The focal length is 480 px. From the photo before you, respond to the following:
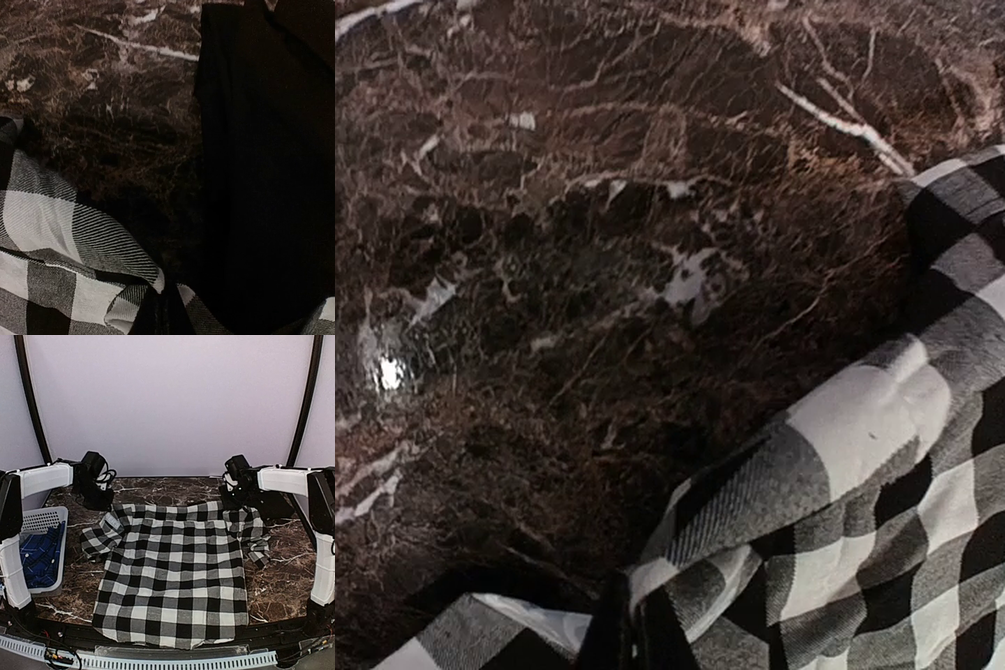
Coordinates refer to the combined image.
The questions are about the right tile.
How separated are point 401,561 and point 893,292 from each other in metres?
0.229

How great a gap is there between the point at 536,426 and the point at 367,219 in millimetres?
96

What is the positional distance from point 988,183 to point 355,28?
0.281 m

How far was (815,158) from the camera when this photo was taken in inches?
7.26

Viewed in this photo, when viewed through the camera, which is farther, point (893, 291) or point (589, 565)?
point (893, 291)

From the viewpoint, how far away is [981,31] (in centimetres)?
22.0

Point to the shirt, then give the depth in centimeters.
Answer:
(914,530), 17.6 centimeters

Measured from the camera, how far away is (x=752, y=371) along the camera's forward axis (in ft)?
0.584

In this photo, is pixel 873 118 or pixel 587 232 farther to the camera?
pixel 873 118

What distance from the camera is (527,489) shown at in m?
0.158

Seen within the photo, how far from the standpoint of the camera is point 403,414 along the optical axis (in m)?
0.146

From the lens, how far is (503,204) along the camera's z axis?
6.06 inches

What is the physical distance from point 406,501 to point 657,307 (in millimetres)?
115

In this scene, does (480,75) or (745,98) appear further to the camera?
(745,98)

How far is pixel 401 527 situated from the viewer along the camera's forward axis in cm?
14.6

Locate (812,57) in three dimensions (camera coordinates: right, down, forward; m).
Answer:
(0.067, -0.124, 0.185)

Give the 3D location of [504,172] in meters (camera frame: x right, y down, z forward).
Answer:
(-0.057, -0.057, 0.154)

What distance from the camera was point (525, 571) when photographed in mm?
158
